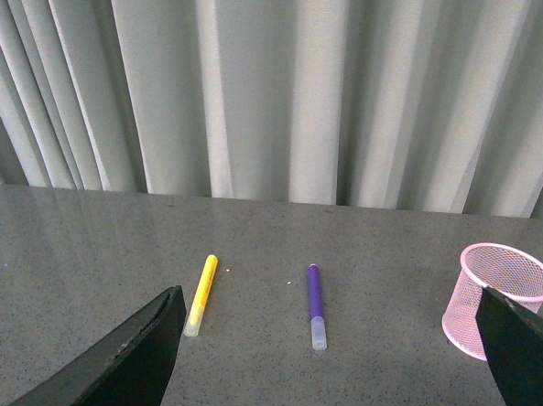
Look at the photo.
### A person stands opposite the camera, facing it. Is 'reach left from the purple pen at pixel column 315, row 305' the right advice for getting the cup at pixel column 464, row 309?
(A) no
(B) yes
(B) yes

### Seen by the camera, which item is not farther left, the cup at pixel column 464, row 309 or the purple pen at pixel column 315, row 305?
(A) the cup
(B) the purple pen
(A) the cup

